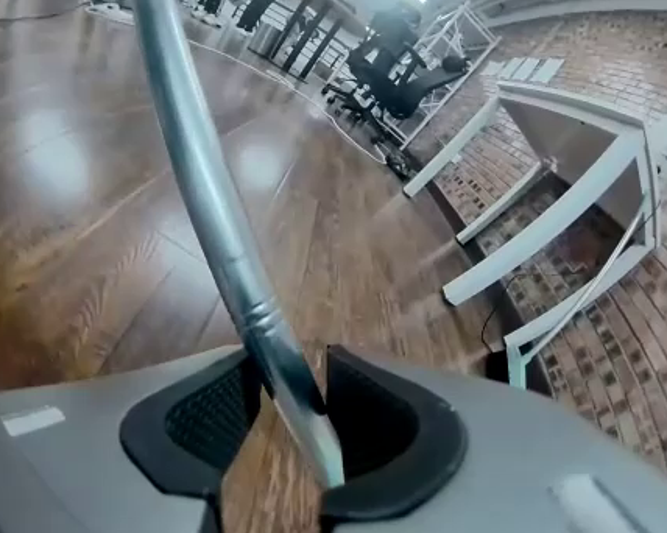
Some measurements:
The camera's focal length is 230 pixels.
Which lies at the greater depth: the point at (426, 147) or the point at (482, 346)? the point at (426, 147)
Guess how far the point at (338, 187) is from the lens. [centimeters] around 67.5 centimetres
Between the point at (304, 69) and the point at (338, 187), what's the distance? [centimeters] around 225.5 centimetres
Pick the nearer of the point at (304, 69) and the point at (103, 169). the point at (103, 169)
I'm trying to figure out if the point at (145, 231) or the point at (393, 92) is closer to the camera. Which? the point at (145, 231)
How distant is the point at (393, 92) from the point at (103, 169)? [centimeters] around 203.3 centimetres
